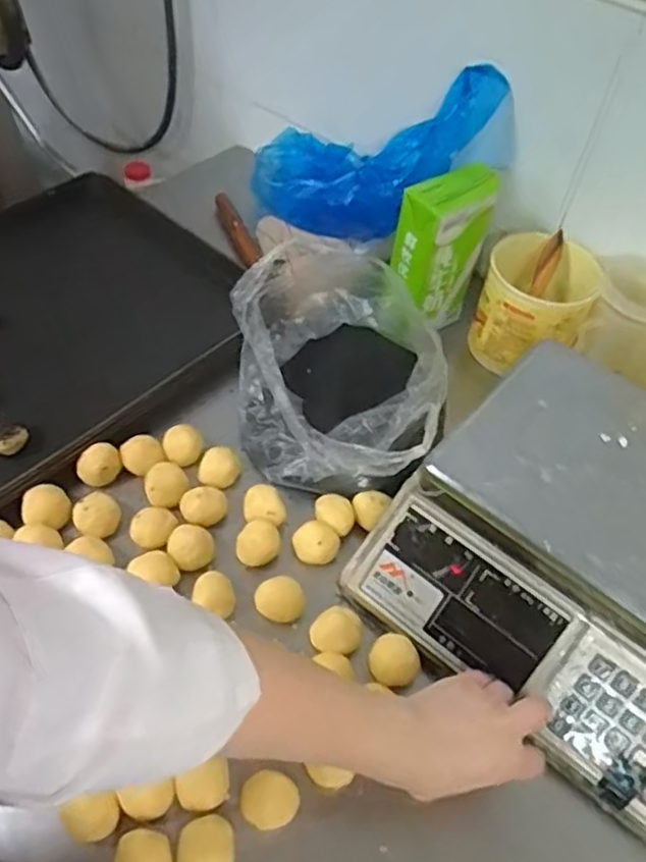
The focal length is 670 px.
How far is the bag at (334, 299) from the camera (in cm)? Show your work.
Edge pixels: (344, 246), (344, 495)
True size: about 26.5 cm
Size in pixels = 495 - 246 = 249 px
Distance from the camera = focal length * true size / size in pixels = 670 * 26.5 / 249 = 71.3 cm
